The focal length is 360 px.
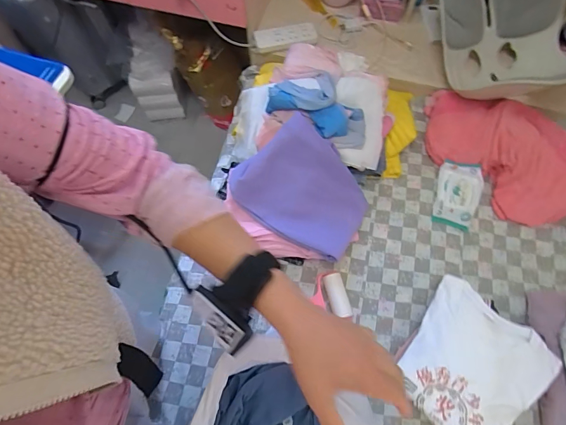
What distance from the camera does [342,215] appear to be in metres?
0.832

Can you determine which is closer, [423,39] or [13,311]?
[13,311]

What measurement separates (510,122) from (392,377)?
2.678ft

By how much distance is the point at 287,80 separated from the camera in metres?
0.913

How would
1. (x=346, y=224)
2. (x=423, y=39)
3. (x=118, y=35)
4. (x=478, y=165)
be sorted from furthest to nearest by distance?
(x=118, y=35) → (x=423, y=39) → (x=478, y=165) → (x=346, y=224)

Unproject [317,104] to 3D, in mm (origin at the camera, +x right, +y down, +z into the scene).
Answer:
(85, -263, 851)

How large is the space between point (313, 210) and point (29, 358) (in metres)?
0.654

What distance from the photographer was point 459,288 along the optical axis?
0.775 meters

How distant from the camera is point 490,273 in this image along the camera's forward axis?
86.9cm

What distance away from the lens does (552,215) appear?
2.900ft

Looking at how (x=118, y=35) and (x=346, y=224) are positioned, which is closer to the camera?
(x=346, y=224)

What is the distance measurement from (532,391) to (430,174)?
1.765 feet

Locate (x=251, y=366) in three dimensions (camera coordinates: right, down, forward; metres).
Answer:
(-0.041, 0.209, 0.508)

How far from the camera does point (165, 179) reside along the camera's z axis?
336mm

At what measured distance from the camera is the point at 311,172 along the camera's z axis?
0.833 meters

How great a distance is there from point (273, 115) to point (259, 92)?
0.078 metres

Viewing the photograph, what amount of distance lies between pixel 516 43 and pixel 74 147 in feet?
3.940

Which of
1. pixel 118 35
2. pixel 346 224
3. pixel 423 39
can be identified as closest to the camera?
pixel 346 224

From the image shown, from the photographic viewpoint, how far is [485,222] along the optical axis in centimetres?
90.8

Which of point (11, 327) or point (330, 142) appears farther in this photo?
point (330, 142)

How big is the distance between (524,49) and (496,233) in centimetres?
58.2

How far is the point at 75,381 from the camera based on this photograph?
24.8 centimetres

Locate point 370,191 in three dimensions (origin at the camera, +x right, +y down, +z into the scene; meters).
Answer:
(0.240, -0.058, 0.956)
